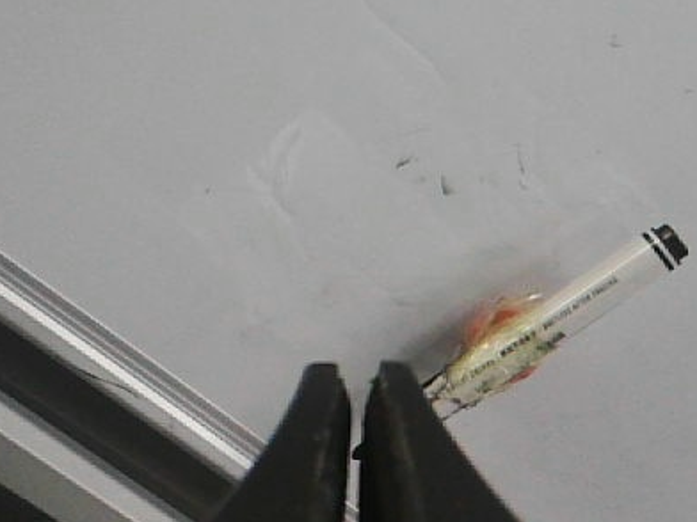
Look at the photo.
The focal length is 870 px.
Question: Is the taped marker pen within a radius of 80 mm around the gripper fingertips? Answer yes or no.
Answer: No

